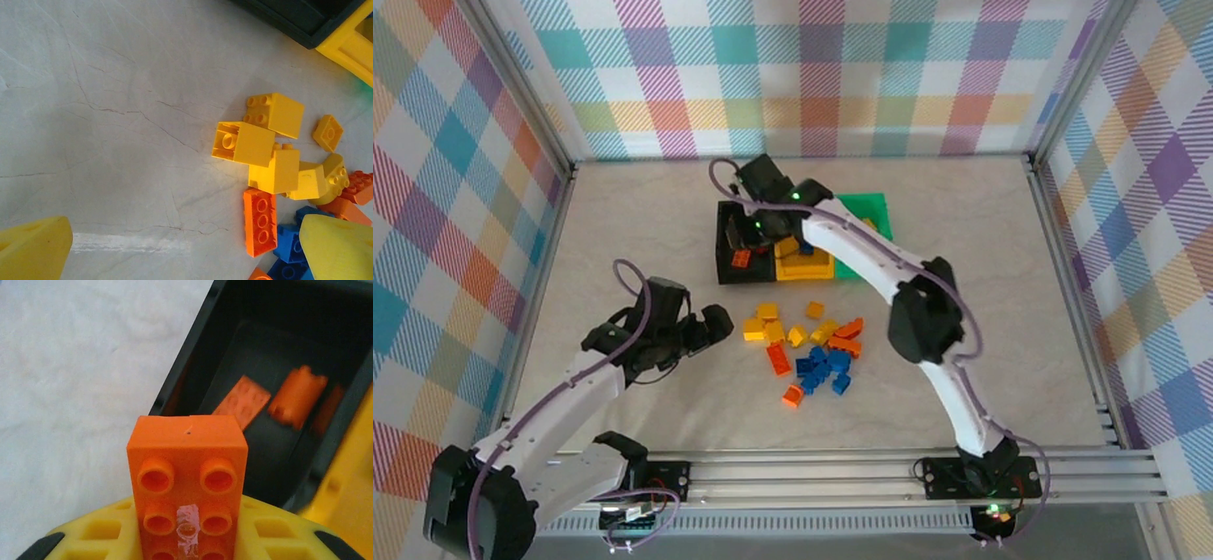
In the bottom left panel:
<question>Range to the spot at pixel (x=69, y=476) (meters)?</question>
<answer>0.28 meters</answer>
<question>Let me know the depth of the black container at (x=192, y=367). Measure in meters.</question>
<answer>0.18 meters</answer>
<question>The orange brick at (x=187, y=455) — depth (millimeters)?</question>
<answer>60 millimeters</answer>
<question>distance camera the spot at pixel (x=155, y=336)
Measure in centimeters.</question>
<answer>27 centimeters</answer>
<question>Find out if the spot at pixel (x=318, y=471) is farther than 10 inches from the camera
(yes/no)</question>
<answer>no</answer>
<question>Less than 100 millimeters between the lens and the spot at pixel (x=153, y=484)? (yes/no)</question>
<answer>yes</answer>
